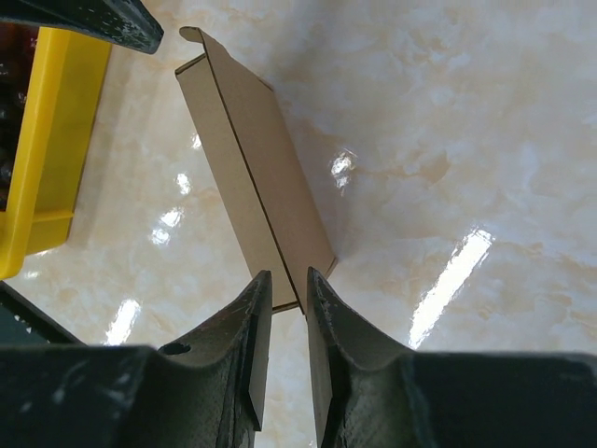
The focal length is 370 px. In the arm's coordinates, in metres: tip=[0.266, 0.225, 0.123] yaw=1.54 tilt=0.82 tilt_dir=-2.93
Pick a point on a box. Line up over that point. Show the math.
Box: pixel (233, 106)
Where the gripper would land: (318, 253)
Error right in the image ~ -0.031 m
Error up in the image ~ 0.072 m
Image right, in the arm's axes = (cos(yaw), sin(yaw)) = (cos(1.54), sin(1.54)) = (0.031, 1.000)
Image up, in the arm's axes = (-sin(yaw), cos(yaw)) = (-1.000, 0.031)
Move = error right * image right + error up * image up = -0.031 * (0.031, 1.000) + 0.072 * (-1.000, 0.031) = (-0.073, -0.029) m
Target = tip + move = (0.266, 0.225) + (-0.073, -0.029) = (0.193, 0.196) m
Length of the move = sqrt((-0.073)**2 + (-0.029)**2) = 0.079 m
Lined up to begin with (within 0.02 m)? 0.079 >= 0.02, so no
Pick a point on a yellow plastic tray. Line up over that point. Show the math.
Yellow plastic tray: pixel (71, 60)
Where the gripper would land: (318, 253)
Error right in the image ~ -0.170 m
Error up in the image ~ 0.122 m
Image right, in the arm's axes = (cos(yaw), sin(yaw)) = (cos(1.54), sin(1.54)) = (0.031, 1.000)
Image up, in the arm's axes = (-sin(yaw), cos(yaw)) = (-1.000, 0.031)
Move = error right * image right + error up * image up = -0.170 * (0.031, 1.000) + 0.122 * (-1.000, 0.031) = (-0.127, -0.166) m
Target = tip + move = (0.266, 0.225) + (-0.127, -0.166) = (0.139, 0.059) m
Length of the move = sqrt((-0.127)**2 + (-0.166)**2) = 0.209 m
Lined up to begin with (within 0.02 m)? 0.209 >= 0.02, so no
